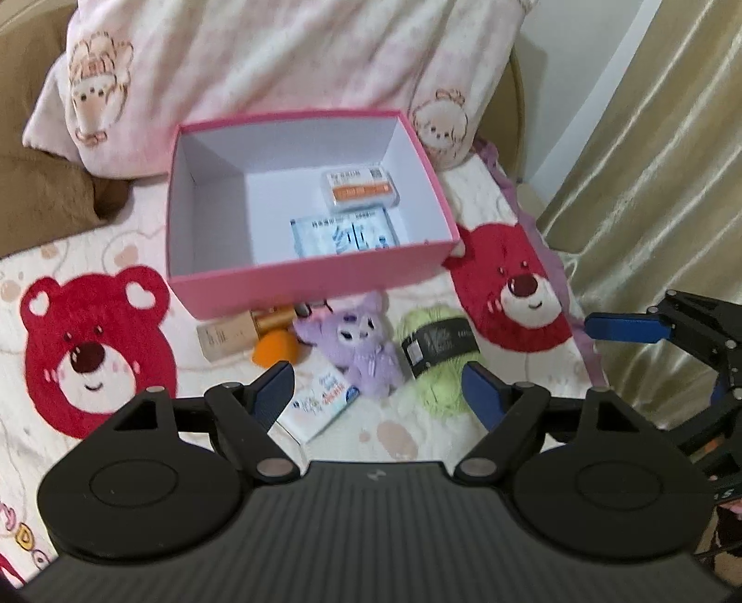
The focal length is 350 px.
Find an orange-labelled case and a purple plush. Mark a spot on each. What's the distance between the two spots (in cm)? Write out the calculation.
Orange-labelled case: pixel (360, 190), depth ~ 40.3 cm
Purple plush: pixel (360, 346), depth ~ 32.5 cm
Offset in the image plane ~ 17.3 cm
Depth offset = 40.3 - 32.5 = 7.8 cm
Straight-line distance = sqrt(offset in the image plane**2 + depth offset**2) = sqrt(17.3**2 + 7.8**2) = 19.0 cm
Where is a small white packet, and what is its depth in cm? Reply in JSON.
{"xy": [323, 406], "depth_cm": 31.1}
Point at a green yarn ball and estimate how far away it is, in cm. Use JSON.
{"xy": [436, 362], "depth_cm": 31.5}
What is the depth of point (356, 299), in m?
0.384
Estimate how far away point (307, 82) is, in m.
0.342
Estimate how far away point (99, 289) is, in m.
0.308
